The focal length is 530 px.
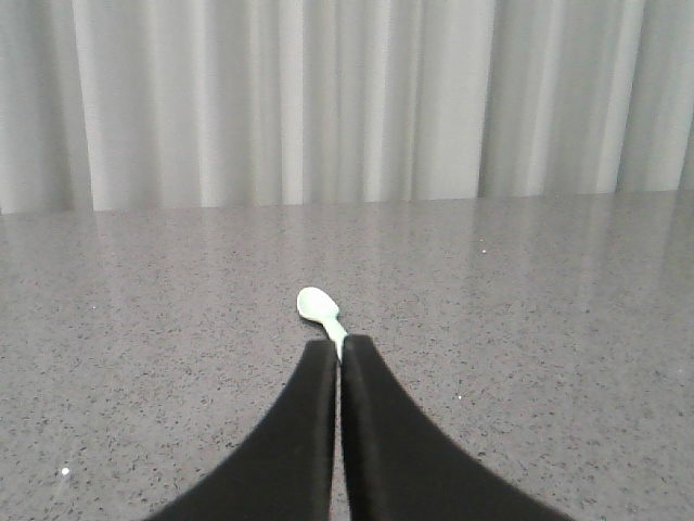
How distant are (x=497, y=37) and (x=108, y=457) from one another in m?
0.736

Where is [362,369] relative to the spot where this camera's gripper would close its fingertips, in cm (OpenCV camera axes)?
(0.5, -0.6, -2.1)

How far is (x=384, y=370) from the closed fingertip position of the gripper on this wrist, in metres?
0.023

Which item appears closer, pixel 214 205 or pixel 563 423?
pixel 563 423

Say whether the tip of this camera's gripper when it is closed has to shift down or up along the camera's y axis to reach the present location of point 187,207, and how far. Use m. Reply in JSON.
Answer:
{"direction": "up", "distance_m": 0.073}

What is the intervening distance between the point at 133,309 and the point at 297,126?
1.298 feet

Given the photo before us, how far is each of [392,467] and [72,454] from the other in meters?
0.273

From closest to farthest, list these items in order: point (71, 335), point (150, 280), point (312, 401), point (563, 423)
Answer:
point (312, 401), point (563, 423), point (71, 335), point (150, 280)

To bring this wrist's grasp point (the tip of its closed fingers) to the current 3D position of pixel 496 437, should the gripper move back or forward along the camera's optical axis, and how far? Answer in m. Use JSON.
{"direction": "forward", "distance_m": 0.181}

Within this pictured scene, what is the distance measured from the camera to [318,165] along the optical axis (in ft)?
2.646

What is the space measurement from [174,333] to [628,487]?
0.307 m

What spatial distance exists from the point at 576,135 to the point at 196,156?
0.593 metres

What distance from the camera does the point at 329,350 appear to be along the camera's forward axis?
109 millimetres

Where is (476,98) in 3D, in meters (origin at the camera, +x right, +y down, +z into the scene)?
(0.207, -0.205, 0.792)

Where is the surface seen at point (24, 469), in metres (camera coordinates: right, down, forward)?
(-0.158, 0.118, 0.274)

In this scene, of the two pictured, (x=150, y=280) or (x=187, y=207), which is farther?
(x=187, y=207)

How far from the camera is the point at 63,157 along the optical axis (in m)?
0.762

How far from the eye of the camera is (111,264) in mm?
547

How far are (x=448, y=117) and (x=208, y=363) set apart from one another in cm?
57.5

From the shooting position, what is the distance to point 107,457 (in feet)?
0.927

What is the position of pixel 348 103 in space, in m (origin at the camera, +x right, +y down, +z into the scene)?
(0.019, -0.199, 0.797)

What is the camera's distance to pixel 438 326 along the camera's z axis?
0.427 m

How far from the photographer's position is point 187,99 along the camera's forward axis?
0.744m

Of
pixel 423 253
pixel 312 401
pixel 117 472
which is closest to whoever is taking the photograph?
pixel 312 401

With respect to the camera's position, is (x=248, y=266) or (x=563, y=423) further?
(x=248, y=266)

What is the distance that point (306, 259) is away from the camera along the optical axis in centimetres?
56.6

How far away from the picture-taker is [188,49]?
715mm
